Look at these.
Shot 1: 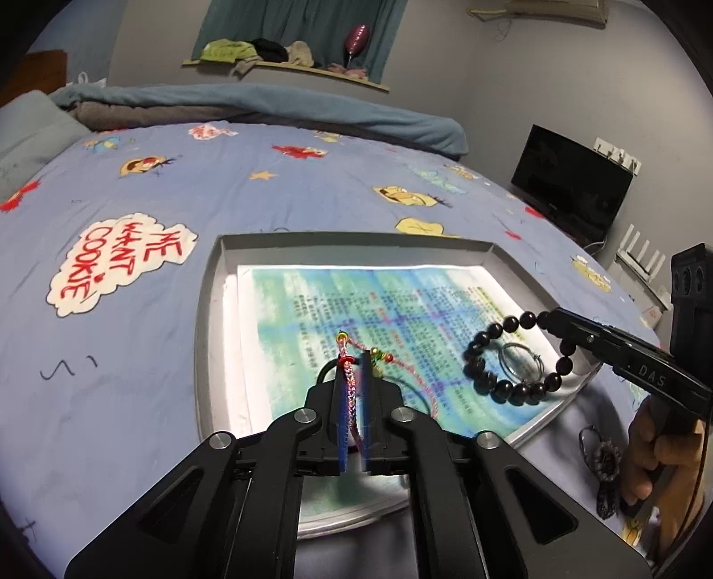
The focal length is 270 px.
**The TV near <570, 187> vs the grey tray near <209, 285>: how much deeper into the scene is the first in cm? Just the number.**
91.4

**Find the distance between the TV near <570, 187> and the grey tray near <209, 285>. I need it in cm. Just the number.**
164.9

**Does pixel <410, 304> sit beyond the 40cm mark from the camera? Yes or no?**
no

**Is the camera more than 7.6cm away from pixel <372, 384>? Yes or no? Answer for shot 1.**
yes

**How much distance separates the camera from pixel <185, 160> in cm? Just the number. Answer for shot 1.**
38.8

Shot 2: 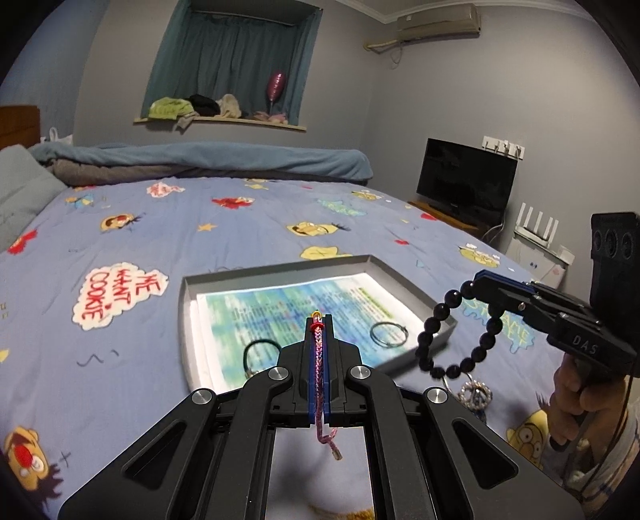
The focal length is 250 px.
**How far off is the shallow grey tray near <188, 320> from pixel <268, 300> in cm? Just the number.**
10.9

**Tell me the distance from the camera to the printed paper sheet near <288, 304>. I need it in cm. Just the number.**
31.5

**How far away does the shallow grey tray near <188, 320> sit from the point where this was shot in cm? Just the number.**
24.3

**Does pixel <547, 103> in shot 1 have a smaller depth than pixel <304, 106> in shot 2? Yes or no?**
yes

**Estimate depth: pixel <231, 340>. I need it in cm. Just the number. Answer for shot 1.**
15.7

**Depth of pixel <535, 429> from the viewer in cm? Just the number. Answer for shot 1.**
11.8

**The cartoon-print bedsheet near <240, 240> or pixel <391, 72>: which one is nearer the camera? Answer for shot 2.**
cartoon-print bedsheet near <240, 240>

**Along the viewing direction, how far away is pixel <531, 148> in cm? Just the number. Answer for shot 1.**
124.4

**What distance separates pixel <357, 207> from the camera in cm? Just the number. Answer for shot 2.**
82.8

